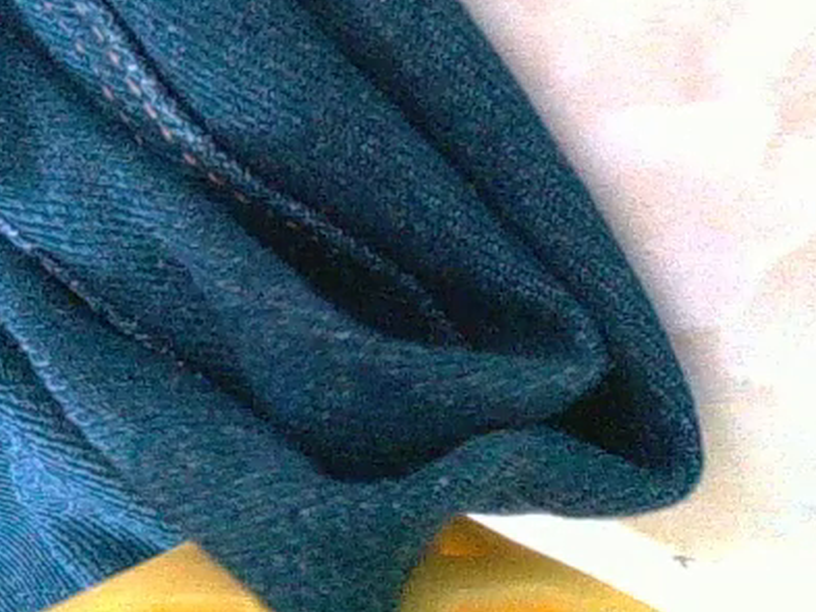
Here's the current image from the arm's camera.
To line up with the denim, the gripper must shift left.
Relative to the camera, the denim sits at a depth of 8.4 cm.
In the end effector frame, the vertical misalignment between the approach axis and the denim is 3.8 cm up.
